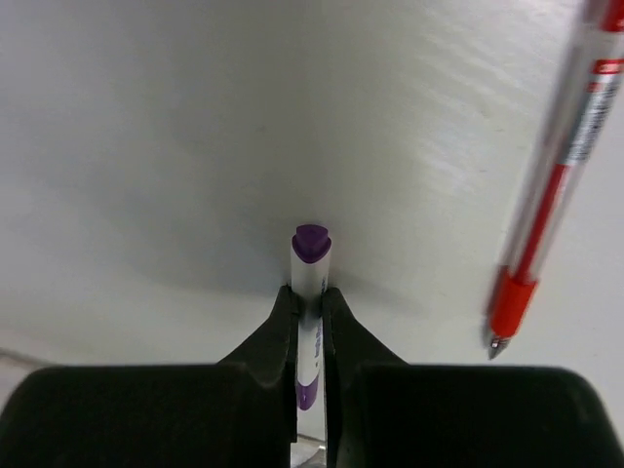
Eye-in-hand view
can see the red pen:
yes
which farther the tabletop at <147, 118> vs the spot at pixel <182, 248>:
the spot at pixel <182, 248>
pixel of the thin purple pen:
<309, 258>
